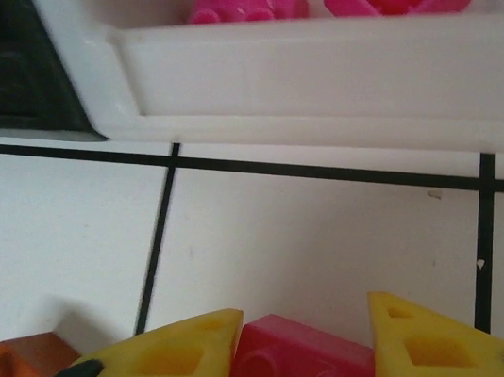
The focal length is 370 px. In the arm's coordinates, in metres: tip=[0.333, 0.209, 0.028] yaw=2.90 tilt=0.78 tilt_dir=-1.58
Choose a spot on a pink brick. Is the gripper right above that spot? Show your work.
Pink brick: pixel (303, 372)
Going straight down, the gripper lands at: (297, 320)
Gap right in the image ≈ 0.003 m
Gap up in the image ≈ -0.011 m
Image right, in the arm's axes = (cos(yaw), sin(yaw)) = (cos(2.90), sin(2.90)) = (-0.971, 0.239)
Image up, in the arm's axes = (-sin(yaw), cos(yaw)) = (-0.239, -0.971)
Move = gap right × image right + gap up × image up = 0.003 × (-0.971, 0.239) + (-0.011) × (-0.239, -0.971) = (0.000, 0.011) m
Goal = tip + move = (0.333, 0.209) + (0.000, 0.011) = (0.333, 0.220) m
Distance to move = √(0.000² + 0.011²) = 0.011 m
Lined up (within 0.02 m)? 0.011 < 0.02, so yes
